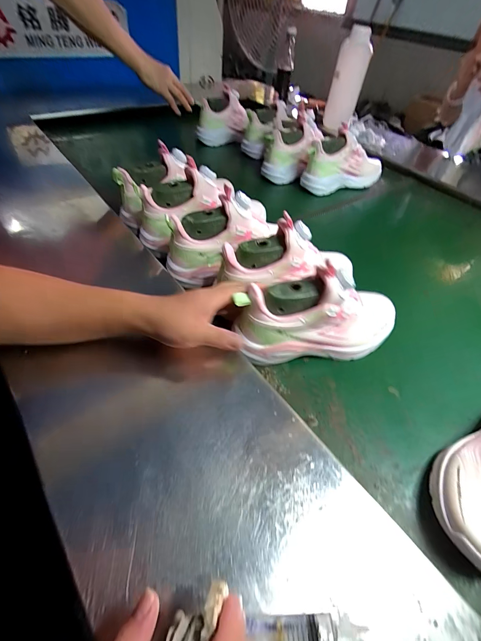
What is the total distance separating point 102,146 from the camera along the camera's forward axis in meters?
0.956

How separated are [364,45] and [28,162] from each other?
1171mm

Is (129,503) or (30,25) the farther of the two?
(30,25)

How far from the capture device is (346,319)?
38.5 centimetres

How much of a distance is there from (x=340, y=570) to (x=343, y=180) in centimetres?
77.9

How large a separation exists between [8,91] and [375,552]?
1.445 meters

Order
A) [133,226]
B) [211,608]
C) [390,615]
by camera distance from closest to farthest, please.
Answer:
[211,608] < [390,615] < [133,226]

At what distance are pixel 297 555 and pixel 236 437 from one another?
4.30 inches

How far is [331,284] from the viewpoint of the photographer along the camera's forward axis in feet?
1.121

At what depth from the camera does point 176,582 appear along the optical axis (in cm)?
23.0

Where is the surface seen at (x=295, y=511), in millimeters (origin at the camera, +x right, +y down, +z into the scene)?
(50, 173, 268)

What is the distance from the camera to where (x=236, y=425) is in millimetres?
316

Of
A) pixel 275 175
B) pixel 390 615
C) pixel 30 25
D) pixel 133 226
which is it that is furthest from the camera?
pixel 30 25

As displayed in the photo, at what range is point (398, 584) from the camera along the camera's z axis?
0.242 meters

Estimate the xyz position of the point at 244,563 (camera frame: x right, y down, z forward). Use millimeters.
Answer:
(3, 197, 241)

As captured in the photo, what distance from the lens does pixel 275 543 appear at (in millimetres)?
253

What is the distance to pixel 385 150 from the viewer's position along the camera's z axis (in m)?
0.943

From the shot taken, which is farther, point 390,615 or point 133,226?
point 133,226

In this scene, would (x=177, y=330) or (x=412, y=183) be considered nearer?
(x=177, y=330)

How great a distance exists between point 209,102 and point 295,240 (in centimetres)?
71.7

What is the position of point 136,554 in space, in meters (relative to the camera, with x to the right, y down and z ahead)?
(-0.084, 0.189, 0.240)

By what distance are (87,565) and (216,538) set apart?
0.102 metres

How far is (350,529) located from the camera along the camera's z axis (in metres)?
0.264
